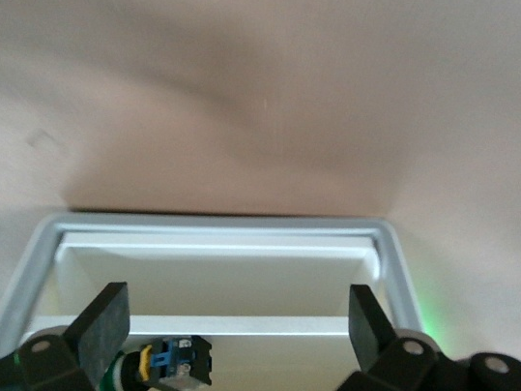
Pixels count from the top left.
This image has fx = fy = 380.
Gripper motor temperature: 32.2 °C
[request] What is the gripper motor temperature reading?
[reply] 32.2 °C
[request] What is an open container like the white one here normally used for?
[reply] It is normally used for holding or storing things.
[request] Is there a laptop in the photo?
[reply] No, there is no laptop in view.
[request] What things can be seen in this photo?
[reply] There are two black gripper fingers, a white container with a grey rim, a small black, blue and yellow part, and a plain pale surface.
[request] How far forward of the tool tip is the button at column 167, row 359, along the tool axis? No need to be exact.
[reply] About 3 inches along the axis.
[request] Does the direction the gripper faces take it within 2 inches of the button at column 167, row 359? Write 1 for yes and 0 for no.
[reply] 0
